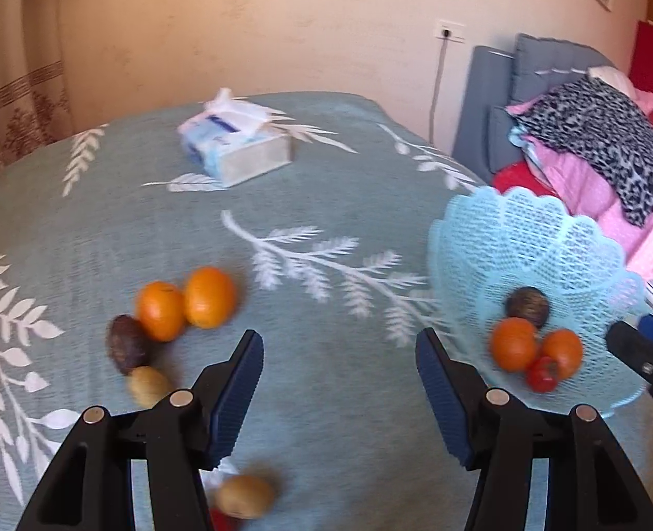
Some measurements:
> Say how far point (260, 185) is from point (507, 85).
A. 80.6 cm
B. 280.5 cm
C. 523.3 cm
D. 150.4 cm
D.
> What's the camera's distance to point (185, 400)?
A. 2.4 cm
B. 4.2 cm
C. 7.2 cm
C.
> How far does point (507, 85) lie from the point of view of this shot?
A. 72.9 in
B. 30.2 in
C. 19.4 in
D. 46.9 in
D.
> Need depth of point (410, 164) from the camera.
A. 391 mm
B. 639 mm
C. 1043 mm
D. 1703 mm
A.
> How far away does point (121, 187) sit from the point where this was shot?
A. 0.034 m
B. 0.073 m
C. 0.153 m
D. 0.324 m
D.
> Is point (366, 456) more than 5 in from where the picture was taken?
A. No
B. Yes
B.
